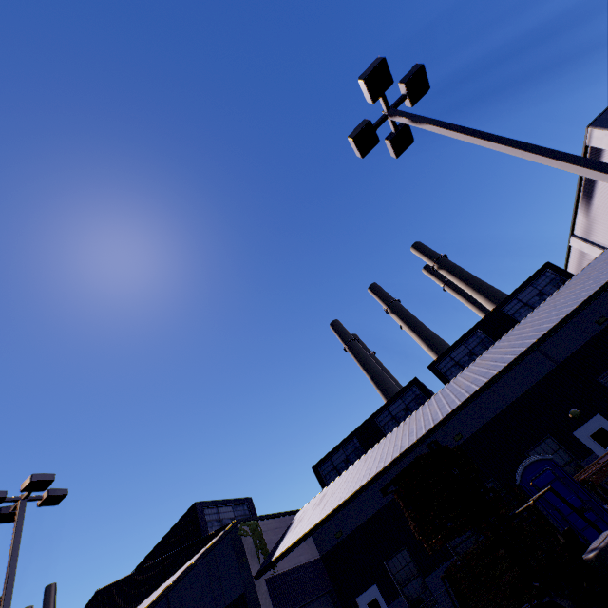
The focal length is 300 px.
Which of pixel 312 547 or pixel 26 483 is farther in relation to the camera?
pixel 312 547

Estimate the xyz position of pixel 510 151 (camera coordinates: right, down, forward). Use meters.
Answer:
(3.79, -2.80, 5.58)

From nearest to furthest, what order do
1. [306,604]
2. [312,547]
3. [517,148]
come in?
[517,148] < [306,604] < [312,547]

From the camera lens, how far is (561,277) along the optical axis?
20.1 m

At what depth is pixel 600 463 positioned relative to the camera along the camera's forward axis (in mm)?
10008

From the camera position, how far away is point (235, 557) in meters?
15.1

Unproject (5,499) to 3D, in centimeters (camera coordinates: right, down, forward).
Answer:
(-964, 630, 981)

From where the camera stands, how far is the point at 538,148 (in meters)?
5.21

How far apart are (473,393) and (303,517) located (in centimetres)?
1189

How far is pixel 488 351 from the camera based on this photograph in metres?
17.5

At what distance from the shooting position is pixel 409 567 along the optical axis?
16016 millimetres

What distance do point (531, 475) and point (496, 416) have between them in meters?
6.28

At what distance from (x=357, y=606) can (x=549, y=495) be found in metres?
12.9

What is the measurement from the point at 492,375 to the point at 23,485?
17266mm

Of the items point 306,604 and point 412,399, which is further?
point 412,399

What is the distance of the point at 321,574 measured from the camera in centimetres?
1750

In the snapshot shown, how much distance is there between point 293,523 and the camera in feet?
58.4

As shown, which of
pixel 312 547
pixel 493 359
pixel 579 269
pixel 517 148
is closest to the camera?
pixel 517 148

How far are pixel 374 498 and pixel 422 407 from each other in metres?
6.11

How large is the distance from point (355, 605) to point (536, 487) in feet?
42.0

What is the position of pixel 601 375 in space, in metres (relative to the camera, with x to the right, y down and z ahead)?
(14.50, 3.49, 14.80)

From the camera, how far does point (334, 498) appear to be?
596 inches

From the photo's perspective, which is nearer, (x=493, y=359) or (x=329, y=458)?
(x=493, y=359)
